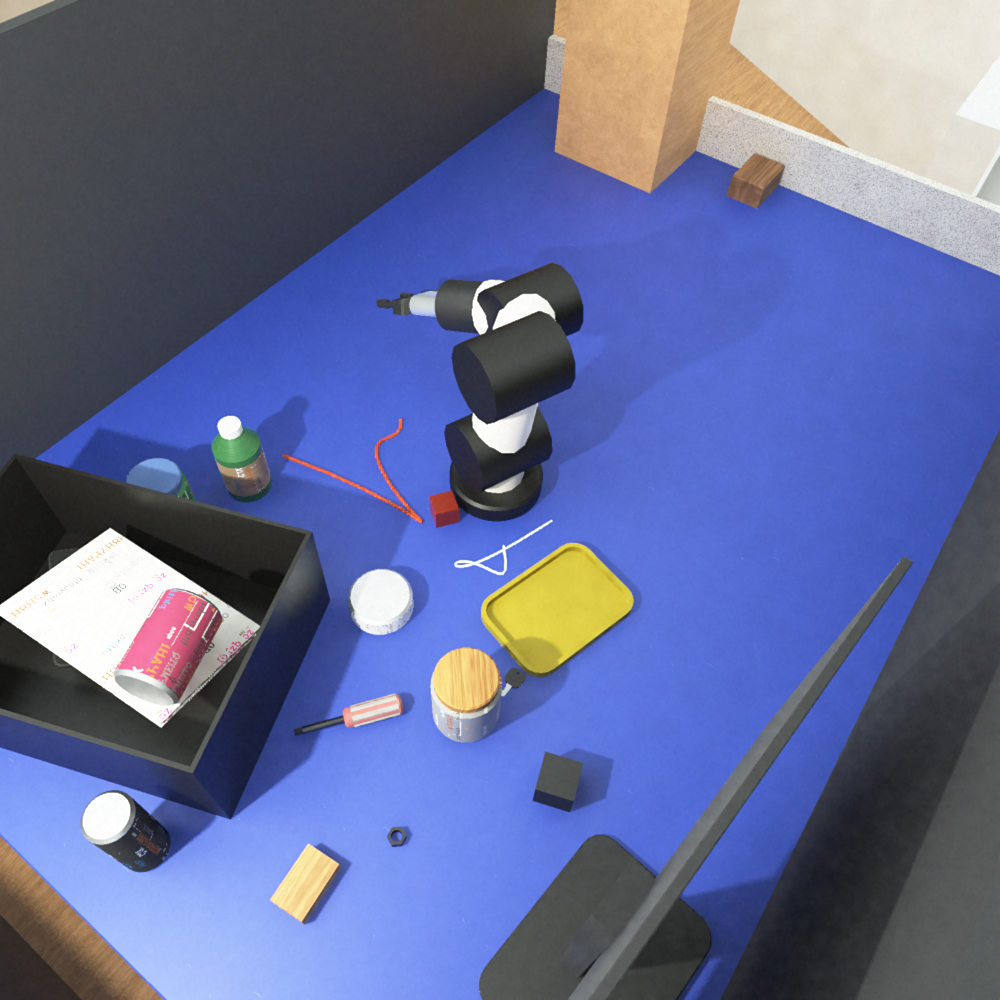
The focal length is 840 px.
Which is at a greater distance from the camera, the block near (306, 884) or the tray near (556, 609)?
The tray
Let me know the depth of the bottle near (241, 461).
115.6 centimeters
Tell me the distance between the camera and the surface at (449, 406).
135.3 centimeters
